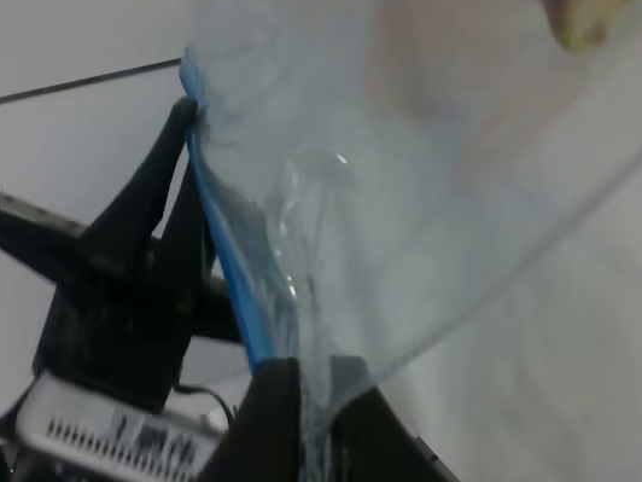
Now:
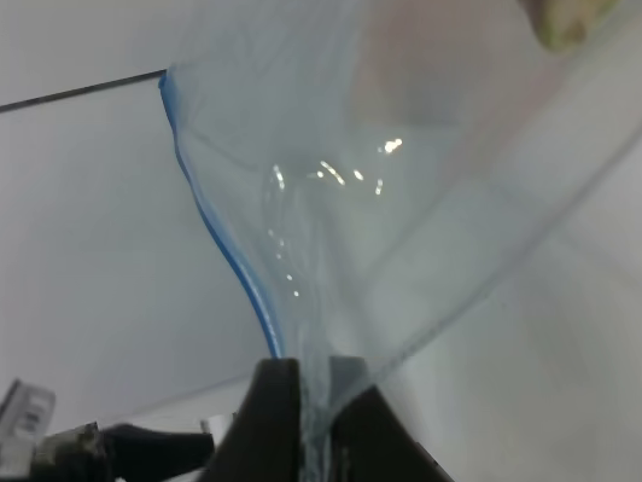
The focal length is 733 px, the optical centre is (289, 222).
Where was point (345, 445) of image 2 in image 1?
on the gripper
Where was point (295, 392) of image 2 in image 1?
on the gripper
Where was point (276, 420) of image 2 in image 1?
on the gripper
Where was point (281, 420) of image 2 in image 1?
on the gripper
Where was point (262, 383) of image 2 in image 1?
on the gripper
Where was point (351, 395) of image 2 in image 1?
on the gripper
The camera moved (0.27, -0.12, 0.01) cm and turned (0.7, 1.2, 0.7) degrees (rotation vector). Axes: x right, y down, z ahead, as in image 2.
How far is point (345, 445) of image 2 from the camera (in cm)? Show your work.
Same point in image 1: it moves with the camera, so can't triangulate
Estimated depth ≈ 9.1 cm
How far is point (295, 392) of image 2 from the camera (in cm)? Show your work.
Same point in image 1: it moves with the camera, so can't triangulate
Estimated depth ≈ 10.2 cm
